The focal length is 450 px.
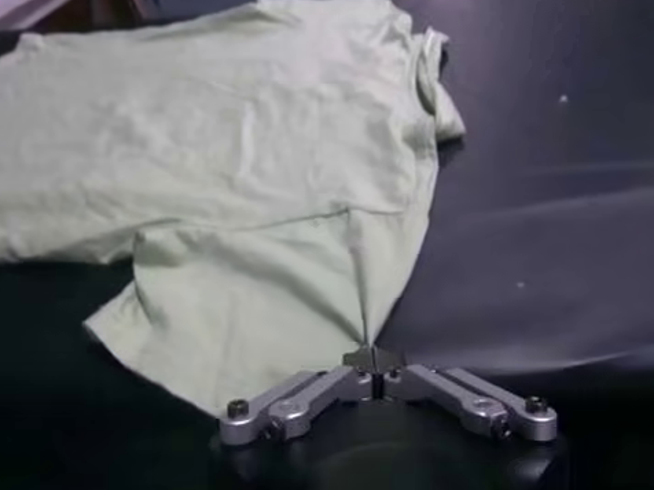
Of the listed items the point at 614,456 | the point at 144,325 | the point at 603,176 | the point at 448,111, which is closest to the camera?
the point at 614,456

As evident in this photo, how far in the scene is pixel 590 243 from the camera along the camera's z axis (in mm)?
276

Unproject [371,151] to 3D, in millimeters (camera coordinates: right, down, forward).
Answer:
(36, -74, 358)

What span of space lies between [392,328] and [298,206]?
116mm

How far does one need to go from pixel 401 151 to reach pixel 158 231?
187 mm

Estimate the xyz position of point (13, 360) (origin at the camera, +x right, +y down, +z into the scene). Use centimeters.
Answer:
(-18.8, 6.9, 27.9)

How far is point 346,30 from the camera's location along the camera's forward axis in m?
0.535

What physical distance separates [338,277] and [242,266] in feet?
0.204

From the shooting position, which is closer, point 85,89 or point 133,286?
point 133,286

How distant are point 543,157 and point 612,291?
0.131 meters

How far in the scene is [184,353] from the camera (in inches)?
10.65

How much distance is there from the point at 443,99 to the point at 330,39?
20.2 centimetres

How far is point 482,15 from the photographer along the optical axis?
53.6 cm

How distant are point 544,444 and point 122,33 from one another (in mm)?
691

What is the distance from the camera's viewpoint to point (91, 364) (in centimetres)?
26.8

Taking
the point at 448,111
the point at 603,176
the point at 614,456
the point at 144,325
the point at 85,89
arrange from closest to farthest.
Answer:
the point at 614,456, the point at 144,325, the point at 603,176, the point at 448,111, the point at 85,89

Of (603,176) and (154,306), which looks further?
(603,176)

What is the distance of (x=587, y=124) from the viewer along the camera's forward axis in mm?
362

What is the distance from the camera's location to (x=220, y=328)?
0.268 meters

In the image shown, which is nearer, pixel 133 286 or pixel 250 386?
pixel 250 386

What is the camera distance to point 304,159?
363mm

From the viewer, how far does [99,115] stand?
1.520 feet

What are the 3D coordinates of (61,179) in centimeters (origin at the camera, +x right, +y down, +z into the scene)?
(-21.9, -5.4, 38.4)
